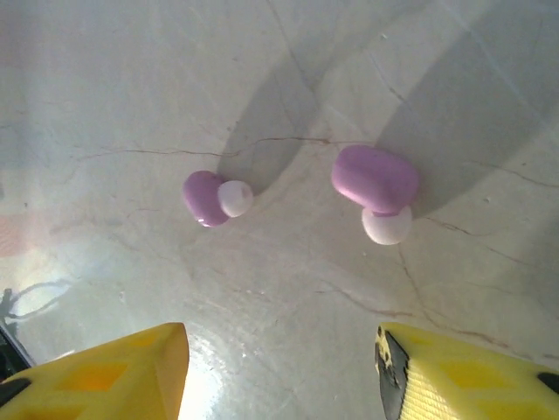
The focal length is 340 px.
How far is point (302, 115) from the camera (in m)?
0.105
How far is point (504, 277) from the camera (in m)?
0.081
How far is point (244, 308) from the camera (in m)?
0.138
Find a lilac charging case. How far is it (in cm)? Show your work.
Pixel: (373, 177)
Endpoints: (338, 156), (412, 200)
Apparent span = √((412 - 338)² + (200 - 156)²) = 86 px
True span ≈ 2.2 cm
Depth = focal length × true span / apparent span = 340 × 2.2 / 86 = 8.7 cm
